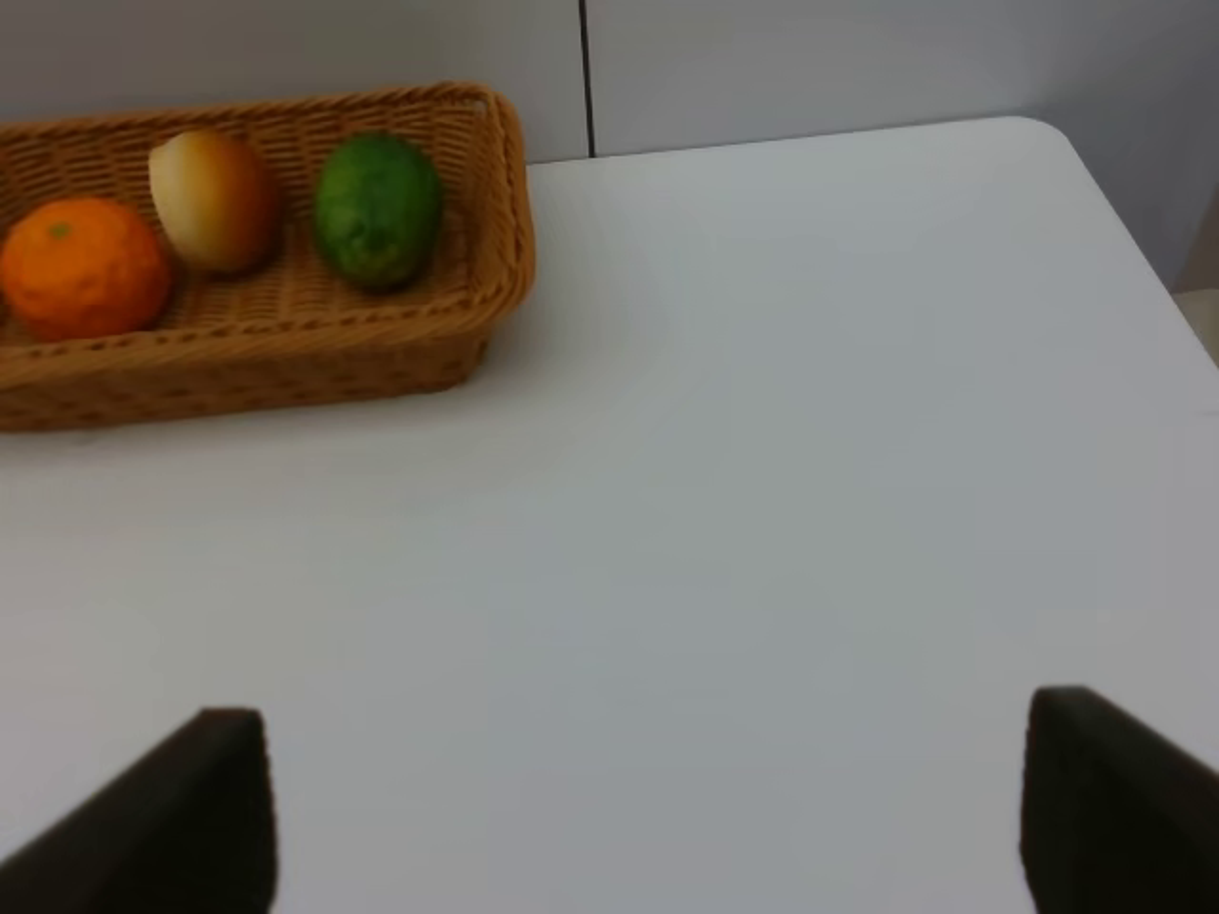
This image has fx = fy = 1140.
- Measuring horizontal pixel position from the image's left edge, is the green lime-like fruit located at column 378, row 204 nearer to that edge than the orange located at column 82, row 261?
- No.
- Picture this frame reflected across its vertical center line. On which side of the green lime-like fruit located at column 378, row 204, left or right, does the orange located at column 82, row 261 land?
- Right.
